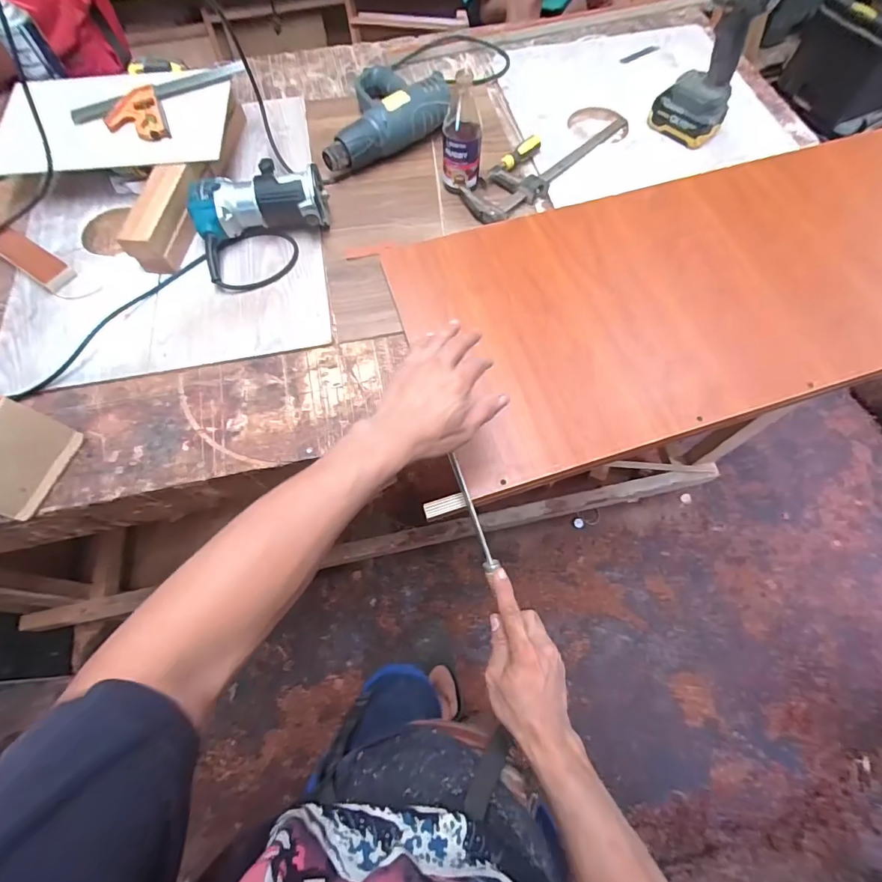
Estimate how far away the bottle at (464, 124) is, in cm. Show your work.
Opposite edges: (458, 70), (458, 192)
Real size ≈ 19.3 cm
Apparent size = 192 − 70 = 122 px
Focal length ≈ 450 px
Depth = focal length × real size ÷ apparent size = 450 × 19.3 ÷ 122 = 71.2 cm
